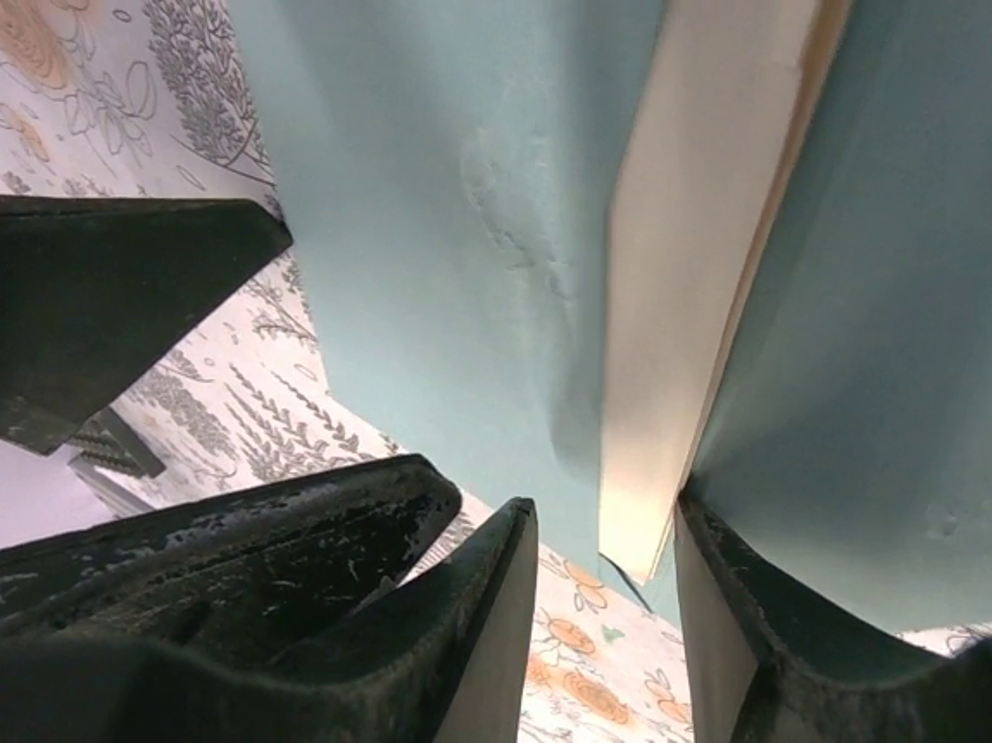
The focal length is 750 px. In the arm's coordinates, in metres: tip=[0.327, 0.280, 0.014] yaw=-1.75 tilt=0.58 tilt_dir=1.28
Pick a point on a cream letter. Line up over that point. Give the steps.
Cream letter: at (682, 259)
Where the gripper would land: (628, 485)
Error right in the picture ≈ 0.010 m
Error up in the picture ≈ 0.059 m
Picture right, in the arm's axes = (cos(yaw), sin(yaw)) = (cos(-1.75), sin(-1.75)) = (-0.178, -0.984)
Picture up, in the arm's axes = (-sin(yaw), cos(yaw)) = (0.984, -0.178)
Move = error right · picture right + error up · picture up = 0.010 · (-0.178, -0.984) + 0.059 · (0.984, -0.178) = (0.056, -0.020) m
Target = tip + move = (0.327, 0.280) + (0.056, -0.020) = (0.383, 0.260) m
Distance to move = √(0.056² + (-0.020)²) = 0.059 m
Lined up before the move (within 0.02 m)? 0.059 ≥ 0.02, so no
